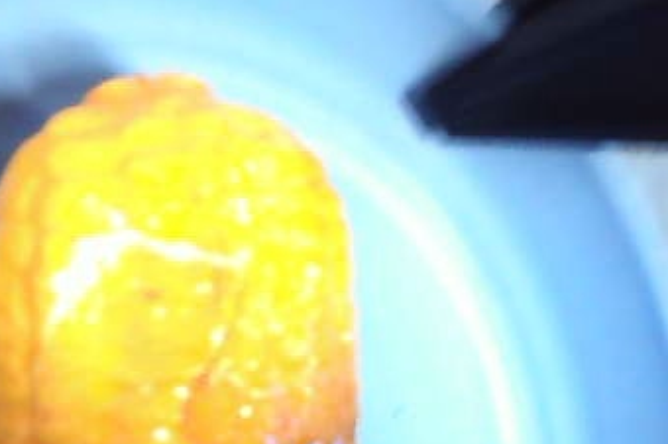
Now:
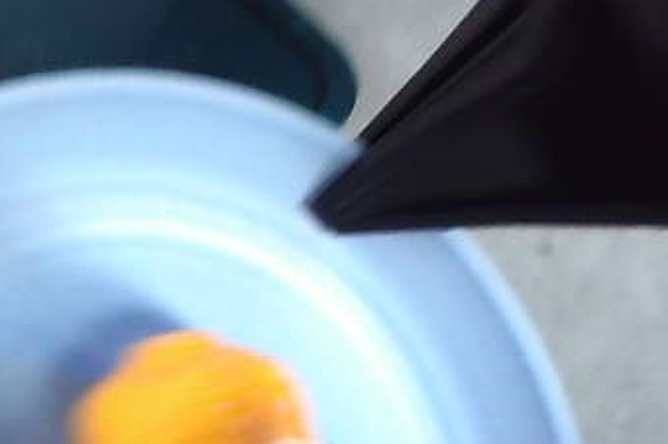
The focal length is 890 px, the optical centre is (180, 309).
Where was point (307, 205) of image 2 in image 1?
[413, 95]
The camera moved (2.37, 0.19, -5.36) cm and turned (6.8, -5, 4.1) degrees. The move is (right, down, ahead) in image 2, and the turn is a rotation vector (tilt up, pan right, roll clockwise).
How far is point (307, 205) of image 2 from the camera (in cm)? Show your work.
Same point in image 1: (413, 95)
Lens distortion: small
Without the rotation = (413, 95) rotated by (-6.8, 5, -4.1) degrees = (479, 181)
Disparity in x = 479 − 307 = 172 px
Pixels from centre = 479 − 180 = 299 px
Depth = (focal length × move right − pixels from centre × move ahead) ÷ disparity = (890 × 2.37 − 299 × (-5.36)) ÷ 172 = (2109.3 − (-1602.64)) ÷ 172 = 3711.94 ÷ 172 = 21.6 cm
